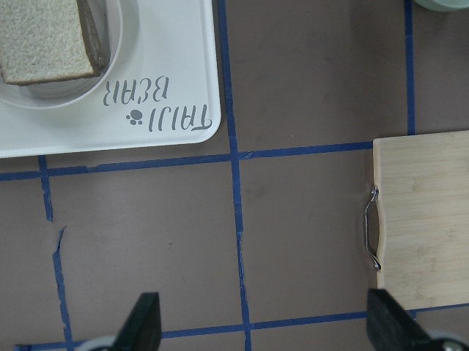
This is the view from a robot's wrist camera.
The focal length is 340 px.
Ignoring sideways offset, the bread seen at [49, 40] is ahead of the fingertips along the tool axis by 0.240 m.
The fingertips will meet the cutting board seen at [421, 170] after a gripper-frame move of 0.229 m right, 0.033 m up and 0.291 m forward.
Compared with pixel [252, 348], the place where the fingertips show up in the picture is higher.
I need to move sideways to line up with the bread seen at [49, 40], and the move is 0.221 m left.
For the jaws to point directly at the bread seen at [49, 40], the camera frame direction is up.
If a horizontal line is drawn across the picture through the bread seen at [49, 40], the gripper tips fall below it.
